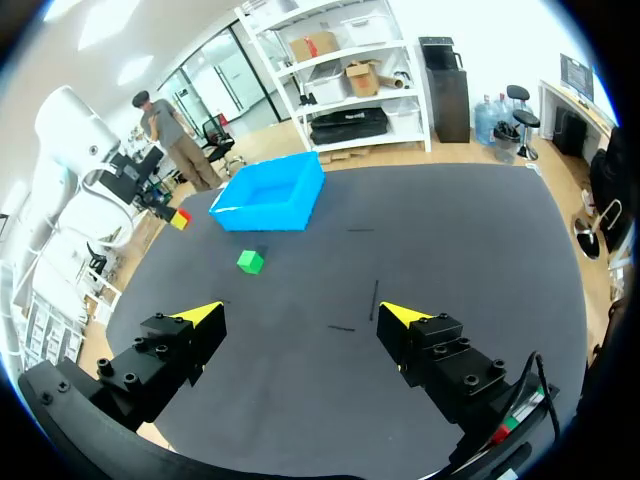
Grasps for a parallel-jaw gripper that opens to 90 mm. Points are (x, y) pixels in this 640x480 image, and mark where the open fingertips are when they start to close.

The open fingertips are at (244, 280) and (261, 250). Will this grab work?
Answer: Yes

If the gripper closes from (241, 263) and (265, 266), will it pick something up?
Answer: Yes

